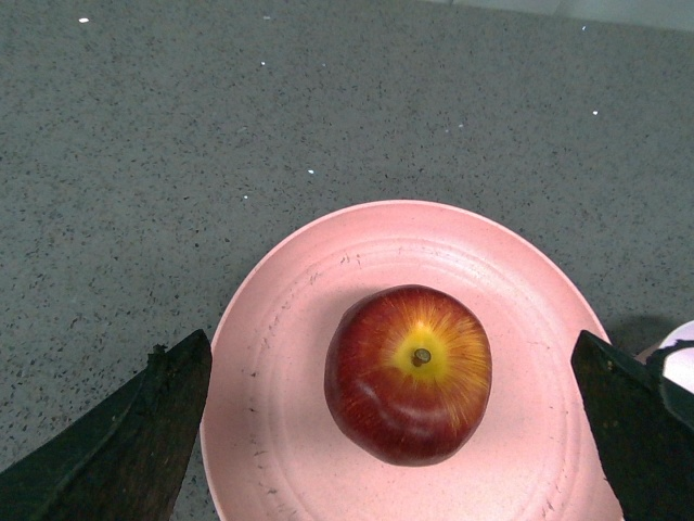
1. The apple near (408,360) — depth? (in cm)
17.7
2. Grasp planning: width of the apple near (408,360)? (in cm)
7.0
3. How far into the scene is the plate near (280,461), counting from the camera? (in cm)
21.8
